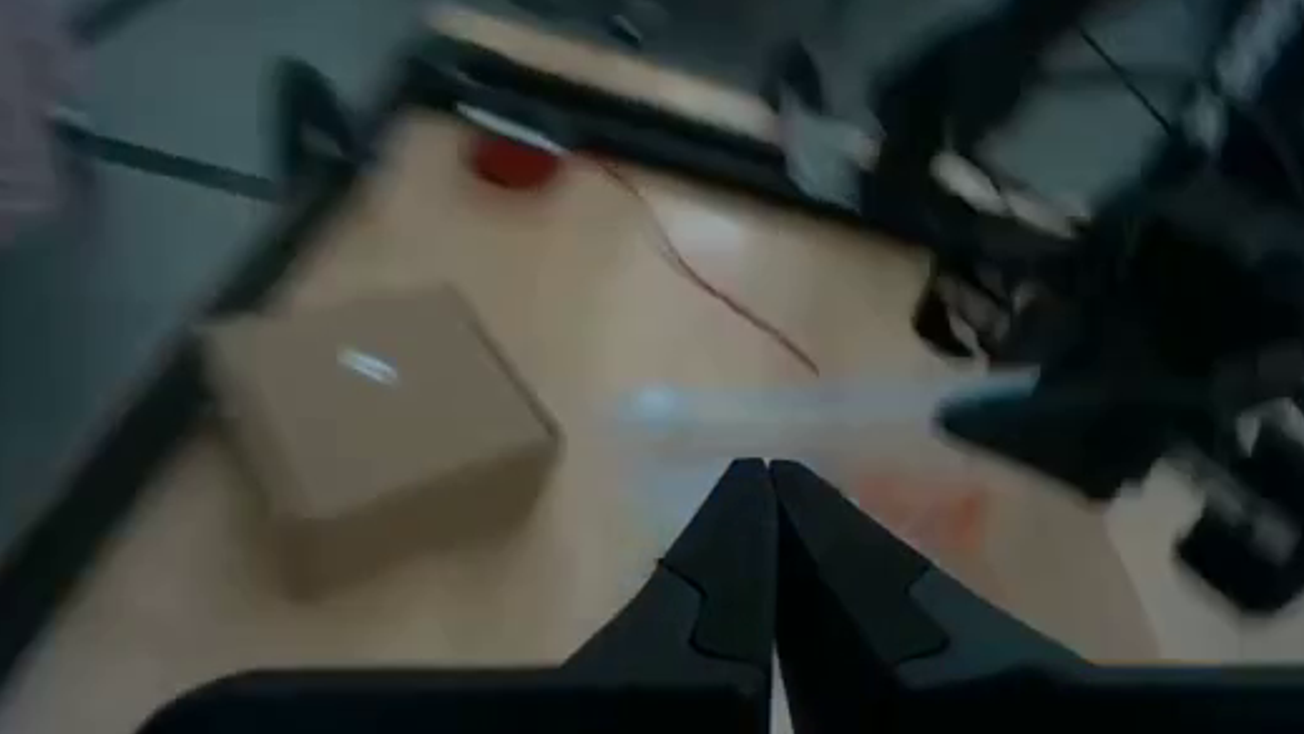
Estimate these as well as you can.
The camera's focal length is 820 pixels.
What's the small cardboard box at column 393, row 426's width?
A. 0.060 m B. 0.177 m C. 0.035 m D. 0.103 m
D. 0.103 m
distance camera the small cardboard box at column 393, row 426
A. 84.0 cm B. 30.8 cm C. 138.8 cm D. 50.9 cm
B. 30.8 cm
